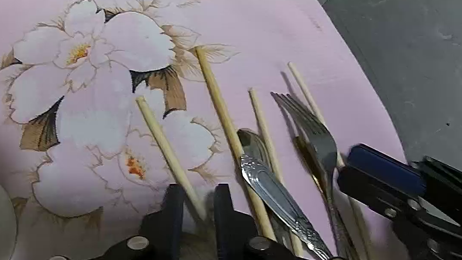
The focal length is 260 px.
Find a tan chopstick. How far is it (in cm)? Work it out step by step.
Location: (180, 174)
Endpoints: (141, 96), (203, 221)
Span in pixels = sqrt((203 - 141)^2 + (221 - 96)^2) = 140 px
Actual span: about 7.2 cm
Distance = focal length * actual span / span in pixels = 260 * 7.2 / 140 = 13.4 cm
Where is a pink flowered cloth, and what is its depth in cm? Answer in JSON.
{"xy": [64, 9], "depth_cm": 14.9}
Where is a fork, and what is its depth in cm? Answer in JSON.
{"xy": [318, 135], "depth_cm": 15.7}
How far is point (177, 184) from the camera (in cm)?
11.9
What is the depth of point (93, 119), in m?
0.122
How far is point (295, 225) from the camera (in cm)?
13.0
